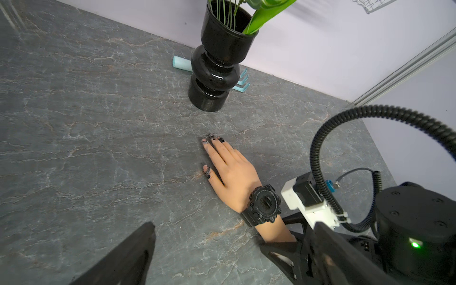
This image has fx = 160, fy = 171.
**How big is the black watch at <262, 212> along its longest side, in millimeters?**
68 millimeters

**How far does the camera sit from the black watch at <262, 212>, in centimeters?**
24.7 centimeters

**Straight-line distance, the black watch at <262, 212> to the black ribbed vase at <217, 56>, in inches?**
9.9 inches

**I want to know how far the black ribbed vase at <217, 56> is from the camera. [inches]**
10.9 inches

